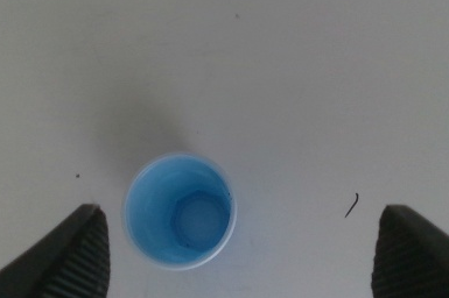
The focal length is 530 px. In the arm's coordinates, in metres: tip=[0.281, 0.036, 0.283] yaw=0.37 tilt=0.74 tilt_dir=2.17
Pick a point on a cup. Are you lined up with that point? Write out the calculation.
Cup: pixel (180, 212)
Where the gripper would land if lowered straight down: (301, 283)
Error right in the picture ~ -0.085 m
Error up in the picture ~ 0.049 m
Picture right, in the arm's axes = (cos(yaw), sin(yaw)) = (cos(0.37), sin(0.37)) = (0.932, 0.362)
Picture up, in the arm's axes = (-sin(yaw), cos(yaw)) = (-0.362, 0.932)
Move = error right * picture right + error up * picture up = -0.085 * (0.932, 0.362) + 0.049 * (-0.362, 0.932) = (-0.097, 0.015) m
New position = tip + move = (0.281, 0.036) + (-0.097, 0.015) = (0.184, 0.051) m
Length of the move = sqrt((-0.097)**2 + 0.015**2) = 0.098 m
Lined up (within 0.02 m)? 0.098 >= 0.02, so no
